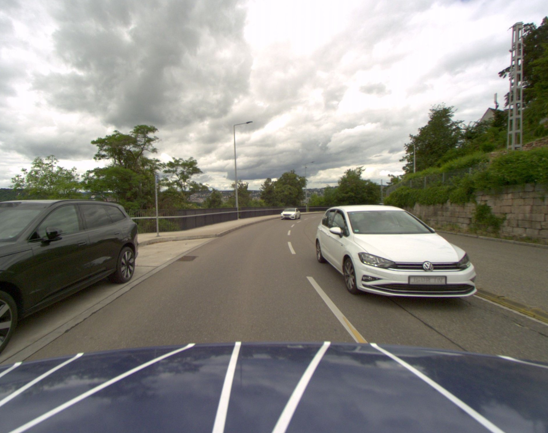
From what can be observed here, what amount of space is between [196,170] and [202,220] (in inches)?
481

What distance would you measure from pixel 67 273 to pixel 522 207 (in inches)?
613

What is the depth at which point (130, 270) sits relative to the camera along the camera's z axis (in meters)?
5.33

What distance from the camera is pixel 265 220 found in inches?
1126

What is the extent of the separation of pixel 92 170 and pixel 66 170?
326cm

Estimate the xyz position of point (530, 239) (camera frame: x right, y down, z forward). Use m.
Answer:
(9.83, 0.88, 11.83)

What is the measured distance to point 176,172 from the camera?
27.6 metres

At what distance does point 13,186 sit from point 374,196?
260 ft

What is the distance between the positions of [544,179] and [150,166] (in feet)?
88.0

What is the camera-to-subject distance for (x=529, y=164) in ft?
39.1

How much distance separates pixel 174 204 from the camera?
23.0m

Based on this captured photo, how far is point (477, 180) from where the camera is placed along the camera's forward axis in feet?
47.9

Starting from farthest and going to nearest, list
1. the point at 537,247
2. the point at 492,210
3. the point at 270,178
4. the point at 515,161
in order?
the point at 270,178, the point at 492,210, the point at 515,161, the point at 537,247

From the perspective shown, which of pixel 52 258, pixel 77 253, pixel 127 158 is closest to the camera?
pixel 52 258

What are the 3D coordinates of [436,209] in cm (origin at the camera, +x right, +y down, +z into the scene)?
(1035, -45, 1886)

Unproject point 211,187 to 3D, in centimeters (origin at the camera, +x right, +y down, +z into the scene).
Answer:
(-738, -325, 2927)

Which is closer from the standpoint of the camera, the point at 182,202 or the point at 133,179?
the point at 133,179

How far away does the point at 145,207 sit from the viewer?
22.4 metres

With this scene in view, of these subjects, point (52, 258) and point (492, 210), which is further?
point (492, 210)

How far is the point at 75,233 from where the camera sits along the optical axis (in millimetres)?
4715

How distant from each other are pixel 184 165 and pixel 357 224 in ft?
78.3

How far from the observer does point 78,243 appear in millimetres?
3800

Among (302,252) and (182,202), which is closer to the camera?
(302,252)
